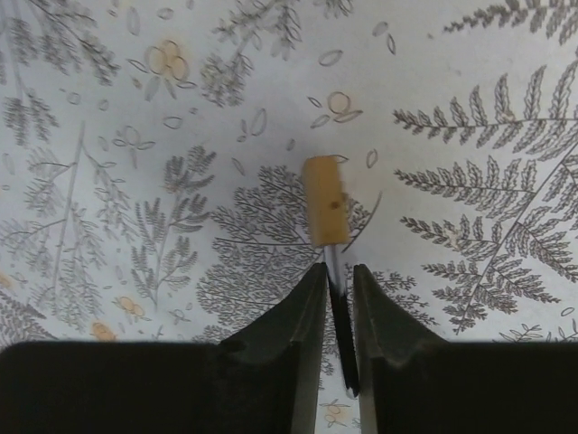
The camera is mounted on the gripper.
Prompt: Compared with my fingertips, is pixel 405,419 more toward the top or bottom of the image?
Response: Pixel 405,419 is nearer the bottom of the image than the fingertips.

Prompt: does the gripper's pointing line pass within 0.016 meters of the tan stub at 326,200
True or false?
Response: False

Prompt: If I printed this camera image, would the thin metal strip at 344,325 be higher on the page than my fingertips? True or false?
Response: False.

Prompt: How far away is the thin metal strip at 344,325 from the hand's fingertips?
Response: roughly 2.1 centimeters

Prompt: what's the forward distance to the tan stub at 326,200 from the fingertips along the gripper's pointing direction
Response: 1.1 centimeters more.

